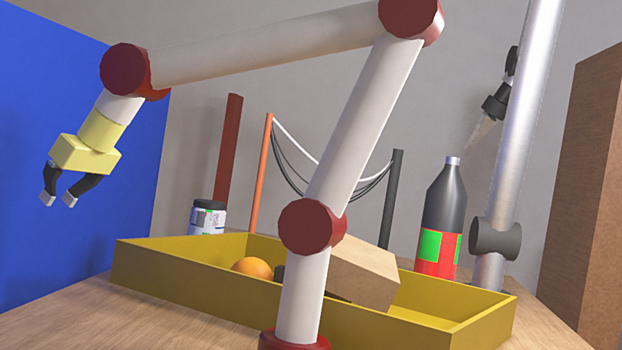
The box at pixel (362,273) is at a depth of 105.3 cm.
Along the camera's viewing axis, the surface at (519,116) is 139.1 cm out.
By my estimate, the bottle at pixel (442,223) is 138.0 cm from the camera.
The surface at (193,288) lies at roughly 106.6 cm from the camera.
Seen from the camera, the surface at (252,221) lies at a depth of 171.2 cm.
